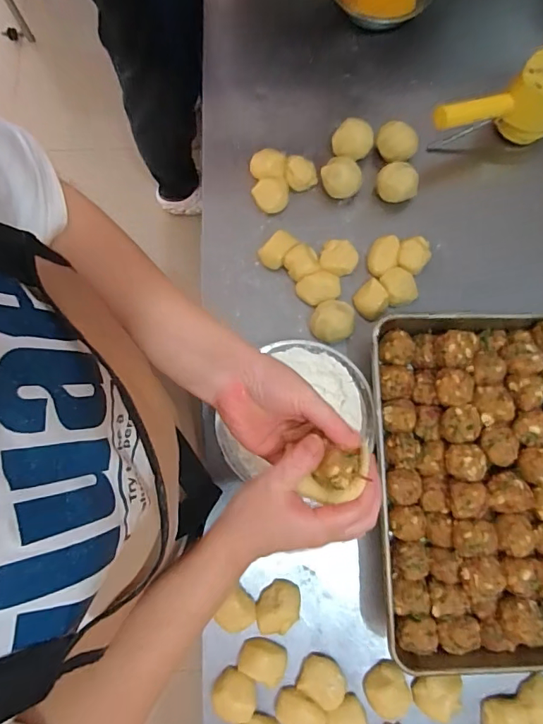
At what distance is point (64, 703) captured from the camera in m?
0.328

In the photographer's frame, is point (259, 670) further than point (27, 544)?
Yes

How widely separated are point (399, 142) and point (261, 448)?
49.6 centimetres

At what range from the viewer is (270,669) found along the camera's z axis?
54.0cm

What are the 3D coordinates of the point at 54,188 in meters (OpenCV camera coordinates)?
(-0.158, -0.126, 0.339)

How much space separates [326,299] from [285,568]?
0.351 m

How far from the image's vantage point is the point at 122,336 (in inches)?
14.08

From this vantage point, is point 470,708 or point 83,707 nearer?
point 83,707

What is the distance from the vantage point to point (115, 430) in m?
0.291

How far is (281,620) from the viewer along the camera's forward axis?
0.551 m

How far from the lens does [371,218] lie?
67.7 centimetres

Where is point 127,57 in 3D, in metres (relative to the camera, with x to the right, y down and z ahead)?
(-0.287, -0.609, 0.931)

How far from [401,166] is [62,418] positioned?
55.3 cm

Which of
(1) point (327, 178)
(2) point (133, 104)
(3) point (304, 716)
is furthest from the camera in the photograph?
(2) point (133, 104)

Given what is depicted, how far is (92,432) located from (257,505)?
146 millimetres

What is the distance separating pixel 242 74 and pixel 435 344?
0.520 meters

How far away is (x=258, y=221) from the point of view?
0.674m

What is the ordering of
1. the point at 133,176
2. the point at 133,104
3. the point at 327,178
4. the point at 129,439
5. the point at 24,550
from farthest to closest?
1. the point at 133,176
2. the point at 133,104
3. the point at 327,178
4. the point at 129,439
5. the point at 24,550

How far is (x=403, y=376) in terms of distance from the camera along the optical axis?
0.565 metres

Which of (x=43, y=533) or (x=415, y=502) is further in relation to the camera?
(x=415, y=502)

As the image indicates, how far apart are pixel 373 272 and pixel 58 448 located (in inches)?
19.46

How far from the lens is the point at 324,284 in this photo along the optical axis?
62.9 cm

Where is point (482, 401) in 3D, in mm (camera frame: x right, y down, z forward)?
(251, 48, 555)
